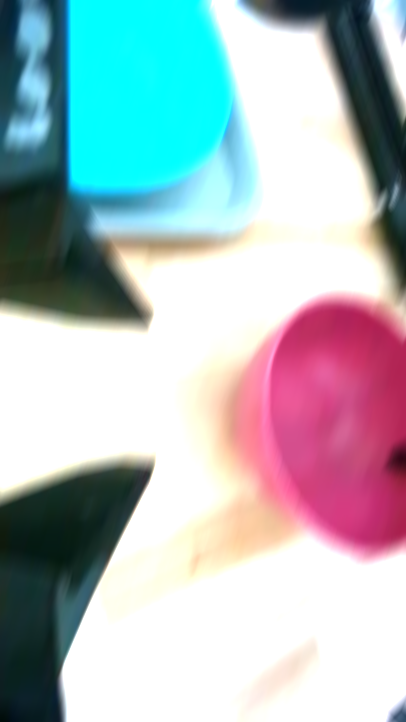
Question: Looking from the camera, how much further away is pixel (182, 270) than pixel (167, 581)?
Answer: 0.054m

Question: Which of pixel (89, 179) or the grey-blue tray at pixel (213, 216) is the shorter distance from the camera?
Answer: pixel (89, 179)

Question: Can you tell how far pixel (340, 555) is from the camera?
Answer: 0.272m

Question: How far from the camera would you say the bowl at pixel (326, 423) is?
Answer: 0.282m

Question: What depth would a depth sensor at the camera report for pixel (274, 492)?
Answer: 0.188m

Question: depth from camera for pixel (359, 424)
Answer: 0.276m

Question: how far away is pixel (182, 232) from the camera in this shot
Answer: 0.251m

